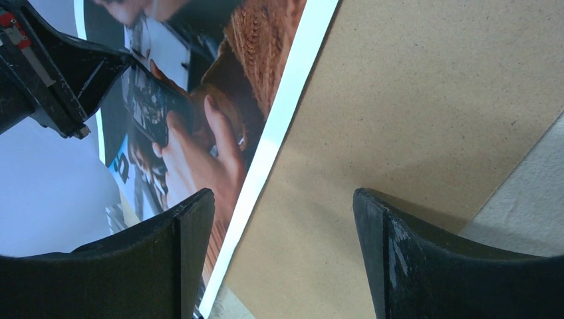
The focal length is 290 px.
> What's the camera depth reading for the surface at [114, 46]?
A. 29.3cm
B. 13.5cm
A. 29.3cm
> Roughly how much farther back than the surface at [416, 262] is the surface at [545, 251]?
A. 0.4cm
B. 0.7cm
C. 2.8cm
D. 1.4cm
C. 2.8cm
> Which has more distance from the camera: the surface at [217, 36] or the surface at [94, 154]?
A. the surface at [94, 154]
B. the surface at [217, 36]
A. the surface at [94, 154]
> The surface at [416, 262] to the surface at [185, 241], how far?
A. 12.7cm
B. 33.3cm
C. 7.8cm
D. 20.6cm
C. 7.8cm
> Distance of the surface at [512, 39] from the lens?
A. 2.3cm
B. 4.7cm
C. 9.6cm
D. 1.1cm
C. 9.6cm
> How far off is the surface at [185, 241] from whoever took this picture?
A. 4.9cm
B. 10.6cm
C. 23.3cm
B. 10.6cm
> Between the surface at [545, 251] and the surface at [114, 46], what's the distance?
A. 36.6cm
B. 20.2cm
A. 36.6cm
